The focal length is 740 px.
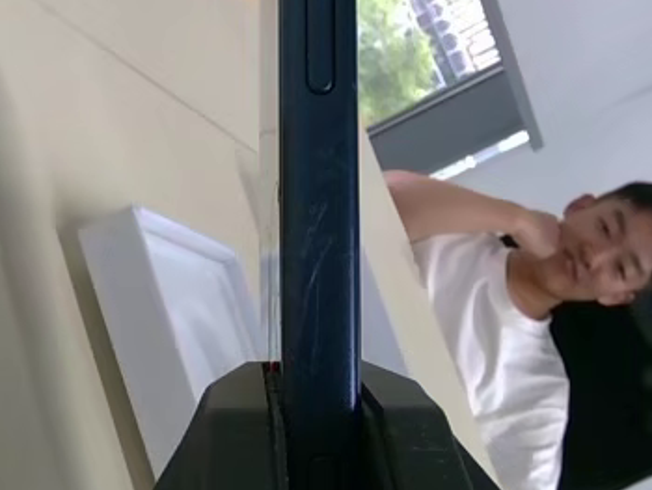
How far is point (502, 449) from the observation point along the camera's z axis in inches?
41.69

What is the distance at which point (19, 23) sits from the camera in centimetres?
26.0

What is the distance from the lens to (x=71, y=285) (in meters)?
0.219

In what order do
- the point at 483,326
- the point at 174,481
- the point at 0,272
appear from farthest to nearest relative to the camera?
the point at 483,326, the point at 0,272, the point at 174,481

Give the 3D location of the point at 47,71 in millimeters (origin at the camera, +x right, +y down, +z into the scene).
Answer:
(-101, -63, 264)

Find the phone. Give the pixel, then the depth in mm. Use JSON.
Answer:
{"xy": [319, 151], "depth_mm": 83}

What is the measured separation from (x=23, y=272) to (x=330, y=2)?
0.479 feet

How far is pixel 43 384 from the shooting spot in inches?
7.41

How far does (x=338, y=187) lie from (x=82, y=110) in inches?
8.59

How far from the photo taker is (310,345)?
0.254 feet

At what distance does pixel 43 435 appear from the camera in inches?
7.07

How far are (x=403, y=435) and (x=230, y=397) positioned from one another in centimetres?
1.9

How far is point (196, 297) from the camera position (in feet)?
0.914

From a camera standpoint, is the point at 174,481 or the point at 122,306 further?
the point at 122,306

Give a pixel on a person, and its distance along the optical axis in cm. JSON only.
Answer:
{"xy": [533, 300], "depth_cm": 111.4}

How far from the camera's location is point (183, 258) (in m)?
0.274

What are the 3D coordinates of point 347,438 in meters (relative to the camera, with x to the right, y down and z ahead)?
(0.002, 0.020, 0.076)

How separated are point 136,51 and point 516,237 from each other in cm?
84.7
